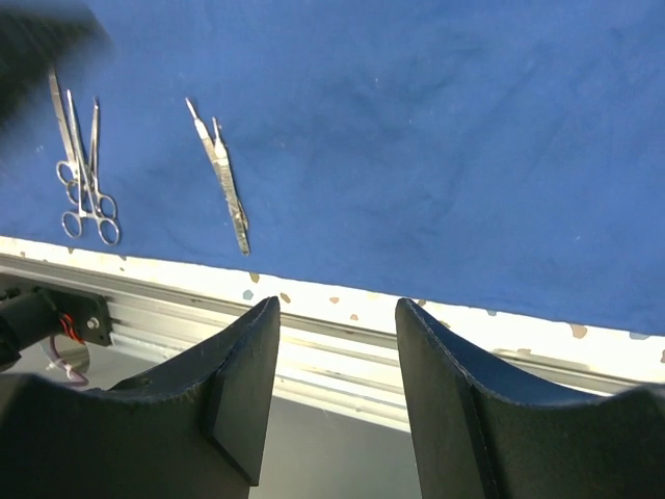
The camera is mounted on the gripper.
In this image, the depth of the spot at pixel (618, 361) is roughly 30.1 centimetres.
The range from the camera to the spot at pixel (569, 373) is 31.9 centimetres.
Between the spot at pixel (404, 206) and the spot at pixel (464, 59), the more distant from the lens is the spot at pixel (404, 206).
